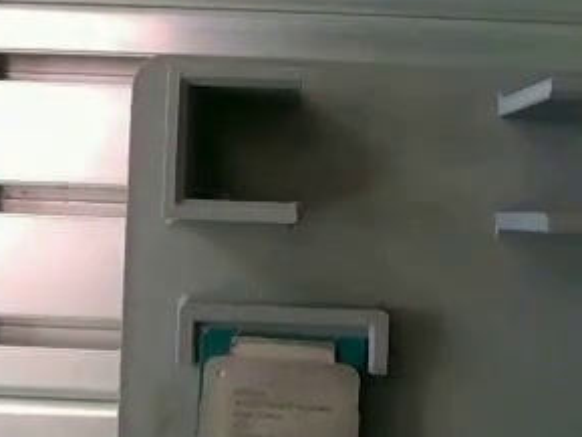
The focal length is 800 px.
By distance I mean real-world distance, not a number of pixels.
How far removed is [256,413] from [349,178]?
0.235 feet

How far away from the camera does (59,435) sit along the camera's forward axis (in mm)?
239

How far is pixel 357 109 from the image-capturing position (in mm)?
235

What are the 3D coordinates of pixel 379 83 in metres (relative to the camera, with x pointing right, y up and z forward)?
(0.026, 0.040, 0.236)

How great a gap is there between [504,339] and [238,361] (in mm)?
79

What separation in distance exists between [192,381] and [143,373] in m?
0.014

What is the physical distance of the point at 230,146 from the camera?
233 millimetres

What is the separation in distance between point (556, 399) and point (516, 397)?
0.012m

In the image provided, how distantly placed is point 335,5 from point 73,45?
80 millimetres

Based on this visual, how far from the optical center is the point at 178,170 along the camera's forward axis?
7.62 inches

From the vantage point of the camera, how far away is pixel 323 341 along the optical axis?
0.225m

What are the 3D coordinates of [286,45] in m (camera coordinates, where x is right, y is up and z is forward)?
(-0.001, 0.052, 0.240)

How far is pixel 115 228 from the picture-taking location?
0.238 m

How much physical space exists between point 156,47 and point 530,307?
0.135 m

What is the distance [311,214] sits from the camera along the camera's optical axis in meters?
0.235

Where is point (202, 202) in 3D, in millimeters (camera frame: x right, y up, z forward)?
(-22, 4, 195)

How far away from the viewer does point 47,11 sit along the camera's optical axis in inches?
9.28

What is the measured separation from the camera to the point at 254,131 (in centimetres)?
23.3
